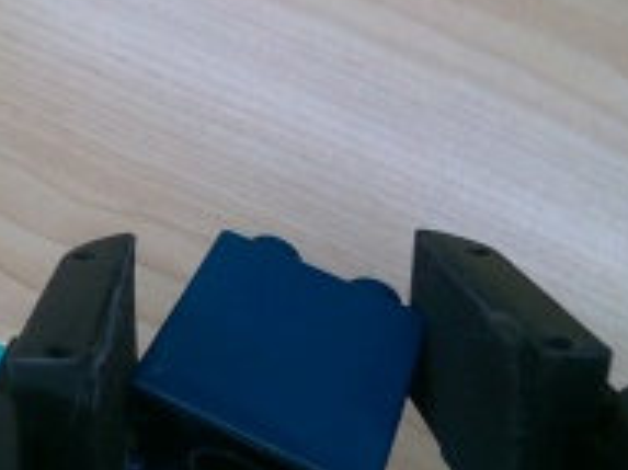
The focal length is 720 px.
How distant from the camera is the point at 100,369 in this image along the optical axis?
71mm

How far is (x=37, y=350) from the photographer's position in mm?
69

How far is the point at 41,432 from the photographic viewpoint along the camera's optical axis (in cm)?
6.8

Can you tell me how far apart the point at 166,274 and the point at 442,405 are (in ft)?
0.353

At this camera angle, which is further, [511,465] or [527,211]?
[527,211]

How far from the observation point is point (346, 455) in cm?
8.5

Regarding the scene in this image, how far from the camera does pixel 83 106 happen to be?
0.659ft

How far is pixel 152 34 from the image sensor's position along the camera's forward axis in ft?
0.680

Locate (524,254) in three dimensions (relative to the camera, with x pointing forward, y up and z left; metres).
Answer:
(0.190, -0.005, -0.052)

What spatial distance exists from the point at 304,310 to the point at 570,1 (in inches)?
5.99

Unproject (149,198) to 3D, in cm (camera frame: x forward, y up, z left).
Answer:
(19.4, 1.0, 4.6)

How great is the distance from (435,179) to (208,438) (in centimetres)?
12.5

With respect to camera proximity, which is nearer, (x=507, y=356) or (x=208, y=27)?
(x=507, y=356)

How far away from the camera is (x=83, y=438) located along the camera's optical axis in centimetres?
6.9

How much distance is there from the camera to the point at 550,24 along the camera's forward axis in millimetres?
209

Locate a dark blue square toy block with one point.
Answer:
(271,386)

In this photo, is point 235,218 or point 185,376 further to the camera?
point 235,218

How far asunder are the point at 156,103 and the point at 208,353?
127 millimetres
